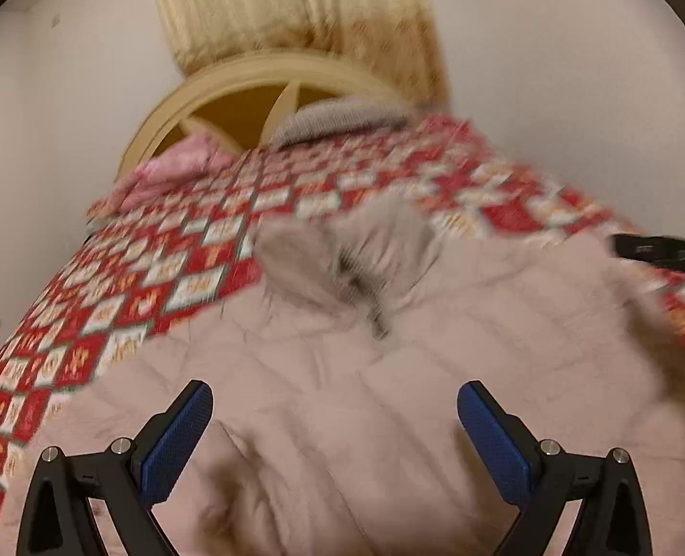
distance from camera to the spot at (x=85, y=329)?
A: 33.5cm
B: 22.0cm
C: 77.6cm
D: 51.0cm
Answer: A: 33.5cm
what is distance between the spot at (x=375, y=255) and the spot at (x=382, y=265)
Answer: 1.1cm
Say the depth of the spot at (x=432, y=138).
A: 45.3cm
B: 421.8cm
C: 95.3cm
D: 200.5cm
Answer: C: 95.3cm
